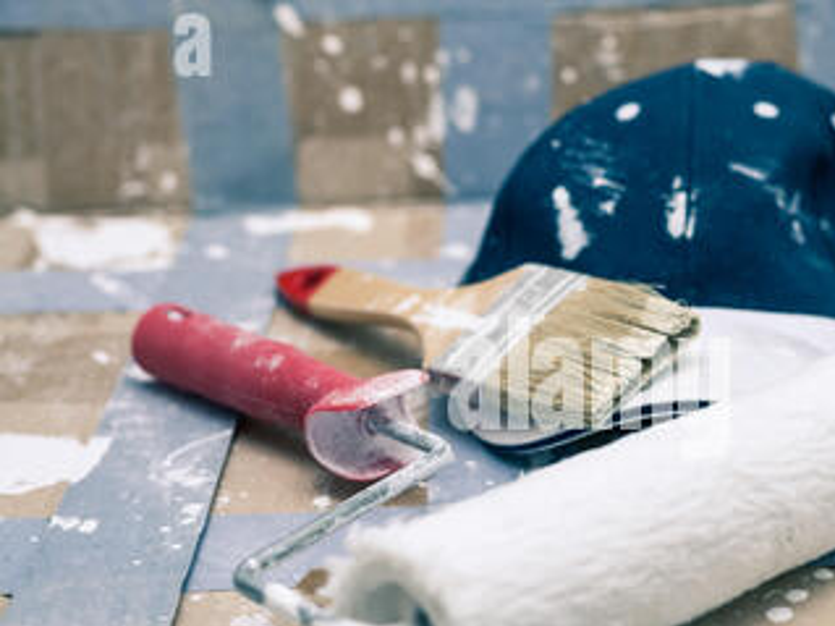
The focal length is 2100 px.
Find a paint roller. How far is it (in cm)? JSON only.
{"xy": [608, 543], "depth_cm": 69.9}
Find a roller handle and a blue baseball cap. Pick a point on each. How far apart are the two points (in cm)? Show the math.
Roller handle: pixel (231, 365), depth ≈ 84.8 cm
Blue baseball cap: pixel (726, 195), depth ≈ 89.0 cm
Gap across the image ≈ 21.5 cm
Depth gap = 89.0 − 84.8 = 4.2 cm
Distance = √(gap across the image² + depth gap²) = √(21.5² + 4.2²) = 21.9 cm
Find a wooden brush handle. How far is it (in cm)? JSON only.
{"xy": [391, 302], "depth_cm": 90.3}
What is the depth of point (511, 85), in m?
1.090
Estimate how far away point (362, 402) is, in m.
0.788
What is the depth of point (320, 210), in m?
1.097
